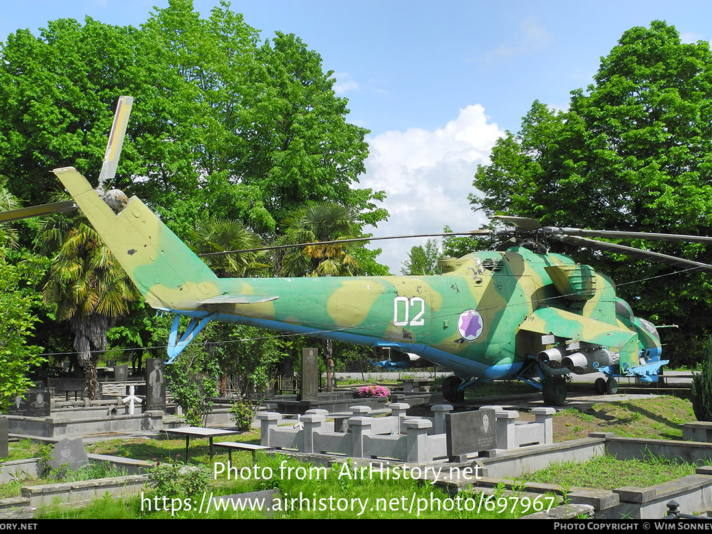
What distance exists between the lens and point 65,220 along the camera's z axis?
96.5 feet

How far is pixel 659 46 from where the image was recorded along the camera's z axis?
103 feet

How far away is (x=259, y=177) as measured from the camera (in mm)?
38549

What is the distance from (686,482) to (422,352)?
8.18 meters

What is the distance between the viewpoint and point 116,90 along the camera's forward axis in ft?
106

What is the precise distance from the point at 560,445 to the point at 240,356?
10.5m

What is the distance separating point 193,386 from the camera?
63.4ft

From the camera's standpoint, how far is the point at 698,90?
3094cm

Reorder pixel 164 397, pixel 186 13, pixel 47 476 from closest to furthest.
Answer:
pixel 47 476 → pixel 164 397 → pixel 186 13

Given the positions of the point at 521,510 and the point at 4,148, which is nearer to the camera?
the point at 521,510

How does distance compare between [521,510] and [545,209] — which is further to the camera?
[545,209]

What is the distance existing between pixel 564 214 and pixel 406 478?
79.0 ft

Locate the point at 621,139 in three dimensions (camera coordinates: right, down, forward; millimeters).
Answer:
(12452, -5969, 30486)

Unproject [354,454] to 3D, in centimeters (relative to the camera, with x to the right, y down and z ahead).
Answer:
(-3, 404, 1393)

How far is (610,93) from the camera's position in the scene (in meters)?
32.0

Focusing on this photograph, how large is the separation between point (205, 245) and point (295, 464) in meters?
17.8

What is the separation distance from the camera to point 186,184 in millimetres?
36217

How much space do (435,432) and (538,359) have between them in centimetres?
464

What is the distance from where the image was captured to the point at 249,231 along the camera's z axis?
2923 centimetres

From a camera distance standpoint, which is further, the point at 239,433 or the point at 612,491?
the point at 239,433

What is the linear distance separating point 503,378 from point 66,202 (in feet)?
46.5

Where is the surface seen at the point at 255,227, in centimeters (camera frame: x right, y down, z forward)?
(-590, -232, 3777)

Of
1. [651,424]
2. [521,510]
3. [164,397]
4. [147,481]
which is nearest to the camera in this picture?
[521,510]
